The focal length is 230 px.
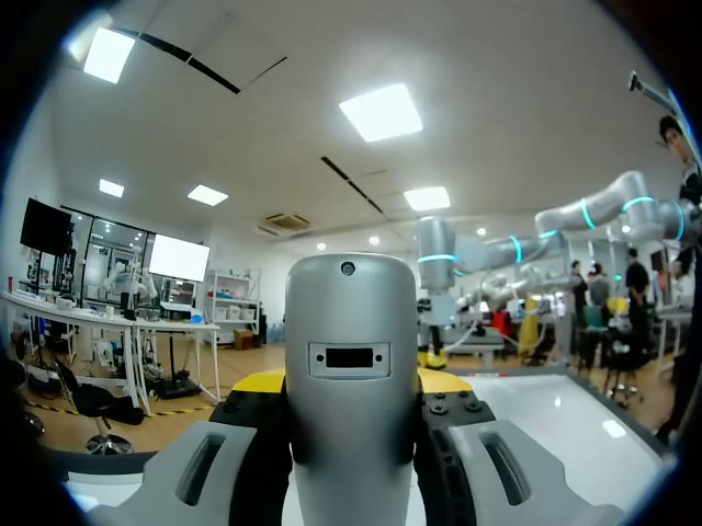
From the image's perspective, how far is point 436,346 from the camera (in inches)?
23.92

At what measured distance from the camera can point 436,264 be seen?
0.562 m

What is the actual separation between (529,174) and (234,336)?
563.8 cm

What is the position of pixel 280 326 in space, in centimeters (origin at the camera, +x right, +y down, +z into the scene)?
(-181.4, 130.9, 523.2)

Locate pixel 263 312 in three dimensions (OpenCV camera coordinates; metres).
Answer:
(-2.107, 0.951, 4.944)

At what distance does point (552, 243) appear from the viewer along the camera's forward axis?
557 millimetres

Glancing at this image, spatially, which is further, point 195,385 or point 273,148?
point 273,148

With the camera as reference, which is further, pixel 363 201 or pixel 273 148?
pixel 363 201

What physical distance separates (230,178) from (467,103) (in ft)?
10.001

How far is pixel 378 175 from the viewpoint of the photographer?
2.860m

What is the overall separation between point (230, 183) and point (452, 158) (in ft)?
9.961

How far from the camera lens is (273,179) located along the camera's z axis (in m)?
2.899

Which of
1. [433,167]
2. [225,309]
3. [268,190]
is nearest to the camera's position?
[433,167]

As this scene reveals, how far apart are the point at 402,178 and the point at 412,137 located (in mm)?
800

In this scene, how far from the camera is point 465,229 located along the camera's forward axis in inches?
160.98

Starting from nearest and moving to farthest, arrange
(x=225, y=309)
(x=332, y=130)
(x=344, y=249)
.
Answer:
(x=332, y=130)
(x=225, y=309)
(x=344, y=249)

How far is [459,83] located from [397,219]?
2.981 metres

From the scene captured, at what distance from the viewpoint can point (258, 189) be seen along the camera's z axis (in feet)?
10.229

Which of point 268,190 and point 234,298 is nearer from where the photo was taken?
point 268,190

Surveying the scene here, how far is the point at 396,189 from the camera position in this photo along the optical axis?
3166 mm

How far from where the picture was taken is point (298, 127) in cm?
197.3

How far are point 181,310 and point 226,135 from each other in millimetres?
1861

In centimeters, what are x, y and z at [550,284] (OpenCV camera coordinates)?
(154.9, 10.6, 138.2)
